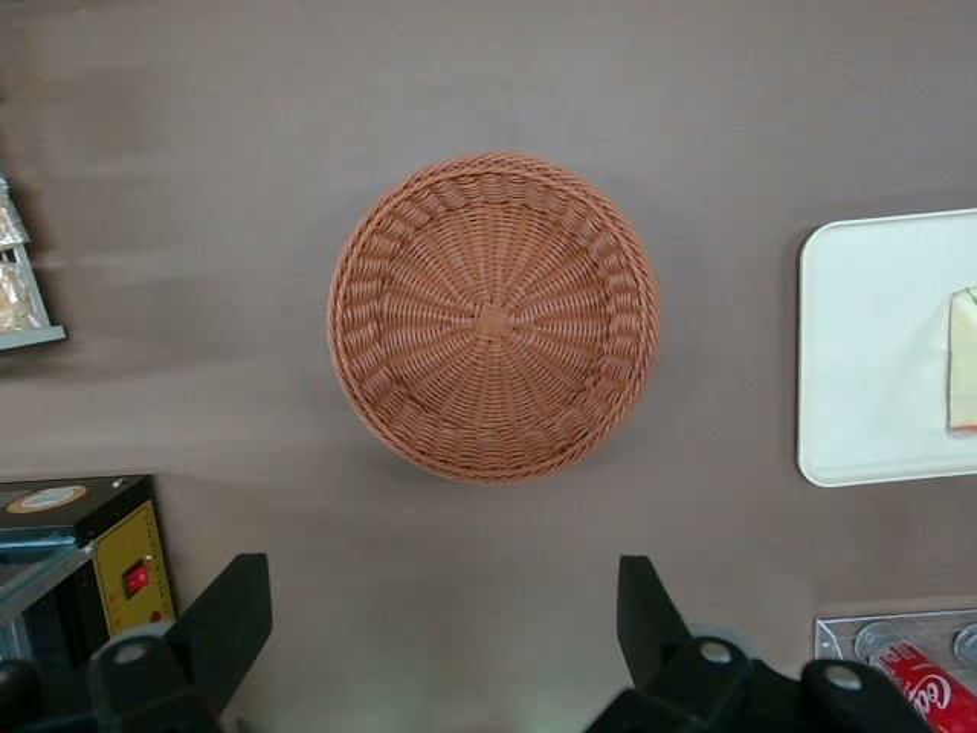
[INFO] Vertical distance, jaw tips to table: 42.7 centimeters
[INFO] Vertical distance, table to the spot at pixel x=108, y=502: 6.8 centimeters
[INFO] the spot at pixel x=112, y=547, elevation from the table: 8.0 centimeters
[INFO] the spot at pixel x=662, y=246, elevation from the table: 0.0 centimeters
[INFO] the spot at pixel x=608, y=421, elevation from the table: 5.3 centimeters
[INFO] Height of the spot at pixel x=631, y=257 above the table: 6.1 centimeters
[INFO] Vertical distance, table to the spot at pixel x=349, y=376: 5.4 centimeters
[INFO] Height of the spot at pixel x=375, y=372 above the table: 2.9 centimeters
